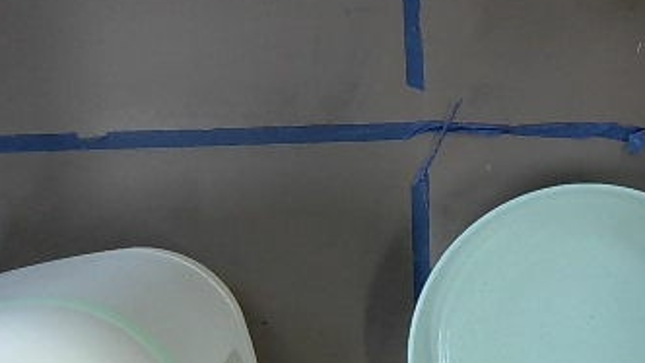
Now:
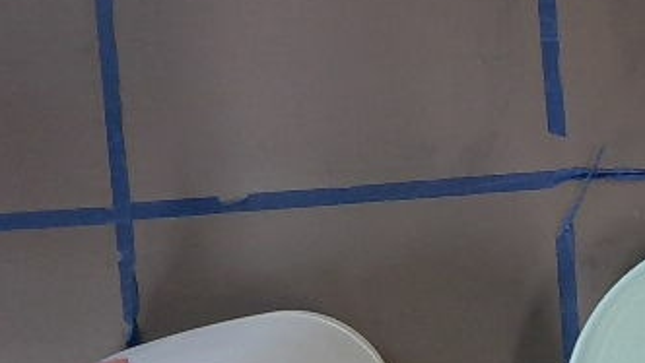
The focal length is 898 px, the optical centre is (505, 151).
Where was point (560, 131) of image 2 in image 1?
[419, 84]
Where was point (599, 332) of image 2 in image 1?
[447, 278]
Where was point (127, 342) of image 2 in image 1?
out of view
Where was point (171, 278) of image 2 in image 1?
[27, 213]
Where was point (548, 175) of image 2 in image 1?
[406, 127]
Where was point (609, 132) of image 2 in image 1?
[465, 88]
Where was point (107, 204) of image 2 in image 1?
out of view
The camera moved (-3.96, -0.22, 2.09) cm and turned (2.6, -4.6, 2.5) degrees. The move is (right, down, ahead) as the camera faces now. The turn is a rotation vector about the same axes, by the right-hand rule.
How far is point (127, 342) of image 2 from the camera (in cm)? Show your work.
In image 1: out of view, so can't triangulate
Depth: about 50.5 cm
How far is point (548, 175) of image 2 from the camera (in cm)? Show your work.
In image 1: (406, 127)
Lens distortion: small
Without the rotation = (406, 127) rotated by (-2.6, 4.6, -2.5) degrees = (478, 171)
Parallax in x = 478 - 548 = -70 px
Pixels from centre = 478 - 505 = -27 px
Depth = (focal length * move right - pixels from centre * move ahead) / parallax = (898 * (-3.96) - (-27) * 2.09) / (-70) = (-3556.08 - (-56.43)) / (-70) = -3499.65 / (-70) = 50.0 cm
